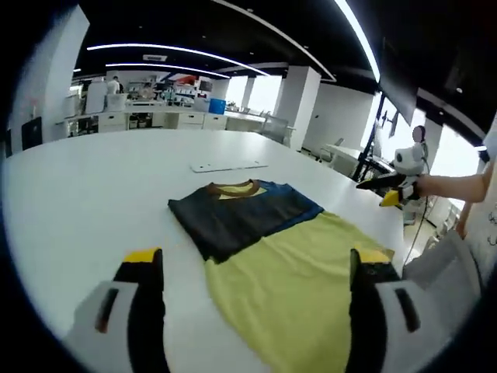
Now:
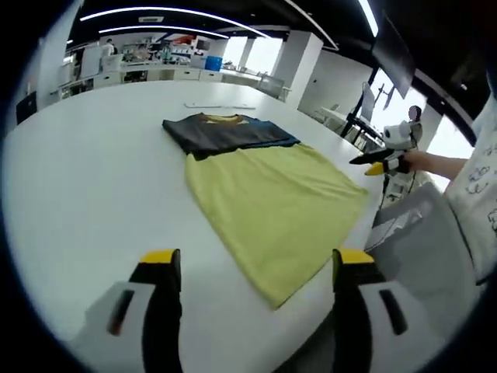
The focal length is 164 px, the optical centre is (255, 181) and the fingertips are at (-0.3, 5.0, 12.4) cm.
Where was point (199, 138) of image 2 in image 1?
[217, 233]
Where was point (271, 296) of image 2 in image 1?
out of view
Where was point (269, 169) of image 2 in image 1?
[297, 259]
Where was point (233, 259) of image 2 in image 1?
out of view
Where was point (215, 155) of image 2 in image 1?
[237, 253]
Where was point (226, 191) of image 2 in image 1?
[256, 303]
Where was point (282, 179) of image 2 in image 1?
[312, 271]
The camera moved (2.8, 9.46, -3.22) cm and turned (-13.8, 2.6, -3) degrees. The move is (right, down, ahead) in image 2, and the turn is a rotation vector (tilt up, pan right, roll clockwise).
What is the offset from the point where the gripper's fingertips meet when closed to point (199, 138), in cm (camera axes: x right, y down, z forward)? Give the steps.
Same point in image 1: (217, 233)
Lens distortion: too large to triangulate
Depth by eye: about 29.6 cm
Right of the camera: about -10.9 cm
Down from the camera: about -8.3 cm
Offset = (right, down, depth) - fingertips = (-10.9, -8.3, 29.6) - (-0.3, 5.0, 12.4) = (-10.6, -13.3, 17.2) cm
Would closing now pinch that exact spot? no
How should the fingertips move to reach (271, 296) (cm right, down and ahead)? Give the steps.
Same point in image 1: out of view, so can't triangulate
Depth by eye: about 13.2 cm
Right of the camera: about 1.6 cm
Down from the camera: about 11.4 cm
Offset = (right, down, depth) - fingertips = (1.6, 11.4, 13.2) - (-0.3, 5.0, 12.4) = (1.9, 6.4, 0.8) cm
Would closing now pinch that exact spot? no
